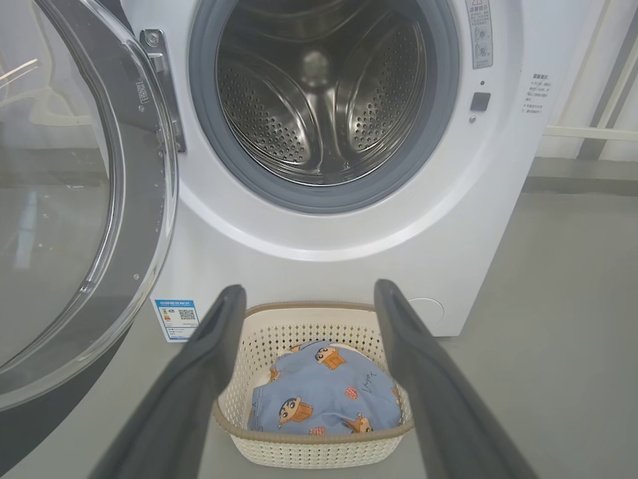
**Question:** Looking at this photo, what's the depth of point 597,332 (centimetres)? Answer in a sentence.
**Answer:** Seen from the camera, point 597,332 lies at a depth of 68.5 cm.

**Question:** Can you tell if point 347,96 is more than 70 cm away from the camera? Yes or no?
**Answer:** no

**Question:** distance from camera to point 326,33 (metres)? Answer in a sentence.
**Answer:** Point 326,33 has a depth from the camera of 0.388 m.

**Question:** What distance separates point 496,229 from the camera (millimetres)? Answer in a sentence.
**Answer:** The depth of point 496,229 is 501 mm.

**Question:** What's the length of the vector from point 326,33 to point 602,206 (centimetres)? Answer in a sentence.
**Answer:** The real-world distance between point 326,33 and point 602,206 is approximately 130.1 cm.

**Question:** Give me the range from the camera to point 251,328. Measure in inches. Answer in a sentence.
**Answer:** The distance from the camera to point 251,328 is 21.4 in.

